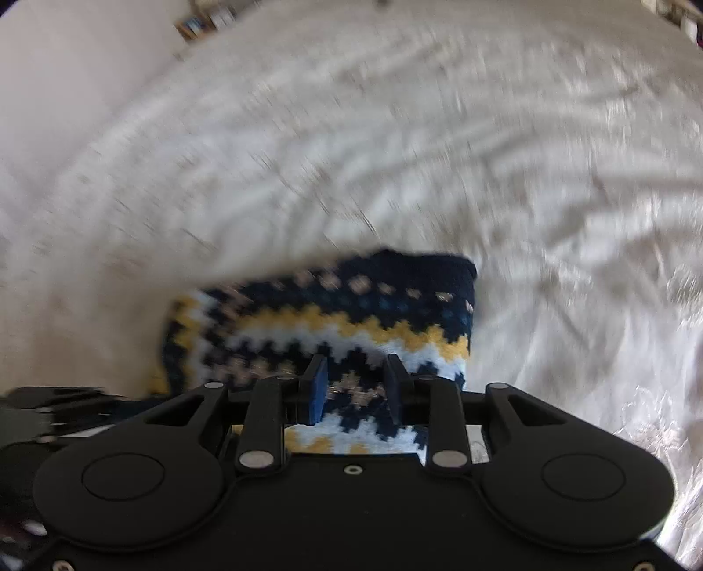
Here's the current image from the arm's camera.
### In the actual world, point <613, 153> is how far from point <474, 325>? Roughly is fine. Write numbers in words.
Ten inches

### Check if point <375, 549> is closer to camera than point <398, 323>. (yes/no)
Yes

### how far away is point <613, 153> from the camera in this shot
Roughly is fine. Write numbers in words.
Nine inches

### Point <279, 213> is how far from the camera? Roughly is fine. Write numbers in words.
Eleven inches

